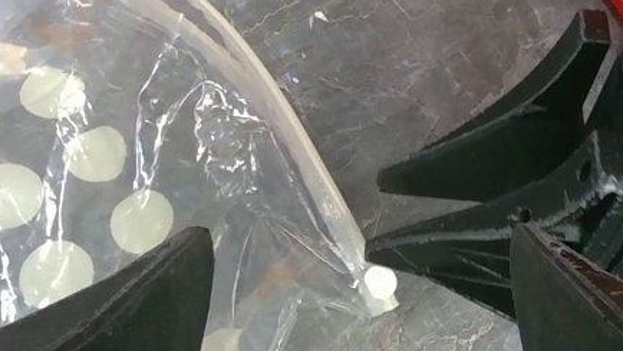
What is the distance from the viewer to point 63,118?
30.8 centimetres

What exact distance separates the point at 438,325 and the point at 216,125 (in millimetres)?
158

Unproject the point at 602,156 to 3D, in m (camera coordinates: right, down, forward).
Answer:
(0.090, -0.006, 0.184)

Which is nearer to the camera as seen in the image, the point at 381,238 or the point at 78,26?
the point at 381,238

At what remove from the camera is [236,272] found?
309 millimetres

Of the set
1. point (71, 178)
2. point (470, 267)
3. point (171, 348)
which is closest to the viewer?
point (171, 348)

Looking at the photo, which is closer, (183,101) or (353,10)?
(183,101)

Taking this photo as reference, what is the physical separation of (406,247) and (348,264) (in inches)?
1.85

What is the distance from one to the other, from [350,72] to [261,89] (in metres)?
0.09

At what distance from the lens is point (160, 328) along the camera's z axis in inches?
4.54

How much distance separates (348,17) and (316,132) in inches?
2.85

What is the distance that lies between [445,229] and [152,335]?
15.1 centimetres

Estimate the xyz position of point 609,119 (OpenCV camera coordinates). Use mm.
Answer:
(104, -20, 207)

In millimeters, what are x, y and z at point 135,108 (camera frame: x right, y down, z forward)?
(-86, -34, 315)

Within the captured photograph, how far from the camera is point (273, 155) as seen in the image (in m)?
0.32

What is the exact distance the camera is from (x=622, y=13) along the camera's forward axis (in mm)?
384

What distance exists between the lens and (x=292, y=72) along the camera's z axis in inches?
13.55

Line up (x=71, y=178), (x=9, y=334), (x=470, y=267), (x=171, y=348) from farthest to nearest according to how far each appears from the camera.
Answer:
(x=71, y=178) → (x=470, y=267) → (x=171, y=348) → (x=9, y=334)

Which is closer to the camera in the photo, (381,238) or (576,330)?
(576,330)

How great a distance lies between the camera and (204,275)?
0.15 meters

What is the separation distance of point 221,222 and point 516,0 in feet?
0.76

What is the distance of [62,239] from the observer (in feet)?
0.98

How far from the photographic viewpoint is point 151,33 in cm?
32.3
